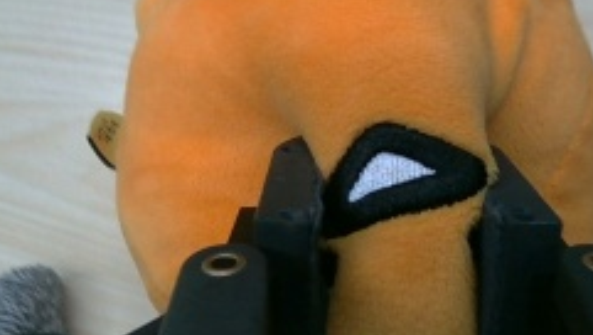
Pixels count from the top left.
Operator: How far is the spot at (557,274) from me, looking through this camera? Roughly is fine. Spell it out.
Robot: three inches
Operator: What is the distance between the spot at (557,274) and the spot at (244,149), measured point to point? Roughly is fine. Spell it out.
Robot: two inches
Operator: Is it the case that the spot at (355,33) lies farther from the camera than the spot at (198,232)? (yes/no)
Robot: no
